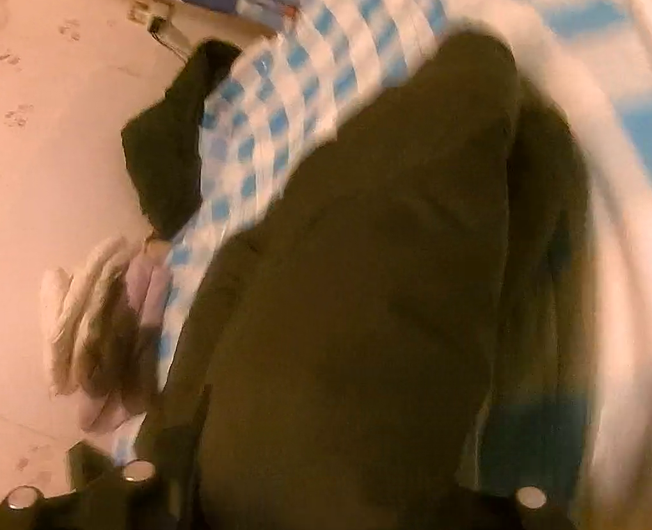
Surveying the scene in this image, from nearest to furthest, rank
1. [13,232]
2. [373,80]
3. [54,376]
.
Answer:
[373,80], [54,376], [13,232]

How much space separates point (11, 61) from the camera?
1.052 meters

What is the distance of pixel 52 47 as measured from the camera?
1130 mm

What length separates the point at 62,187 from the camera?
3.436ft

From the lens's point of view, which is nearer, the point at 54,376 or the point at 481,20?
the point at 481,20

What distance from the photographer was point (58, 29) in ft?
3.559

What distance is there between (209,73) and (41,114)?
0.688m

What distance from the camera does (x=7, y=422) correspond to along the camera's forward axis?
0.725m

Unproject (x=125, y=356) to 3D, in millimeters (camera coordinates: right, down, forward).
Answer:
(-399, 179, 701)

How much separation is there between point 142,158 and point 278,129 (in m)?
0.508

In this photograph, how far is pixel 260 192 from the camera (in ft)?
2.597

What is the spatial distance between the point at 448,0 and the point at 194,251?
0.735 meters

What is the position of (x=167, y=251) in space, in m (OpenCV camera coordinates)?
(-0.420, -0.042, 0.991)

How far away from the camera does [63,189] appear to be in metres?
1.047

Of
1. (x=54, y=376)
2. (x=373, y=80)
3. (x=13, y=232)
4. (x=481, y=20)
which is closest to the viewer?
(x=481, y=20)

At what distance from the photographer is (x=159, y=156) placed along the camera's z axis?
3.408ft

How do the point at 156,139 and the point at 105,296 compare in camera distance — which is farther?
the point at 156,139

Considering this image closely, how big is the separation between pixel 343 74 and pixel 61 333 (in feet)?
2.359

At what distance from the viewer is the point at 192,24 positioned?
44.94 inches

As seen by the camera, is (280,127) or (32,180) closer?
(280,127)

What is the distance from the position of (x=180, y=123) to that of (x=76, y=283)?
0.562 metres

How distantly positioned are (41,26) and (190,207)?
1112mm

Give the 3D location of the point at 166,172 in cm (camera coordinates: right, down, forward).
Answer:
(-44.4, -27.1, 103.4)
